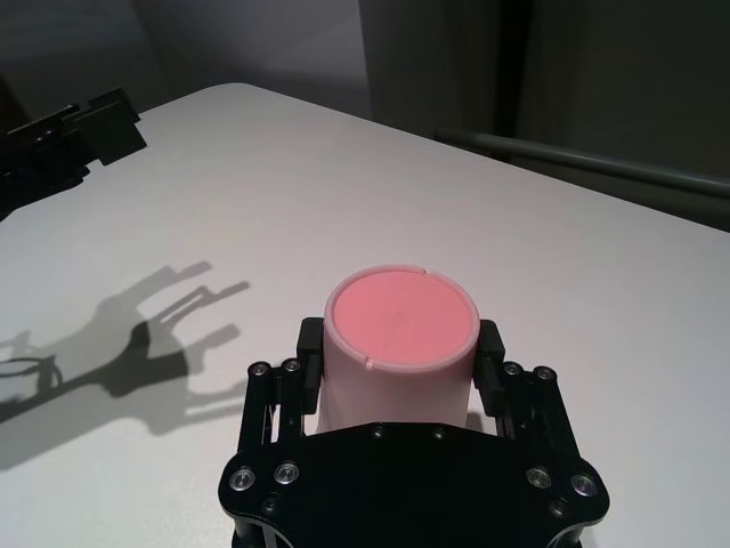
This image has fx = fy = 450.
Less than 26 in from the camera: is that where the surface at x=298, y=329 is?
Answer:
yes
Which has the lower depth value, the surface at x=577, y=248 or the surface at x=34, y=109?
Answer:
the surface at x=577, y=248
So which is further, the surface at x=497, y=102 or the surface at x=105, y=469?
Answer:
the surface at x=497, y=102
So how far away from us is the surface at x=619, y=143 in this picture (inches)? No need to be exact.
Answer:
30 in
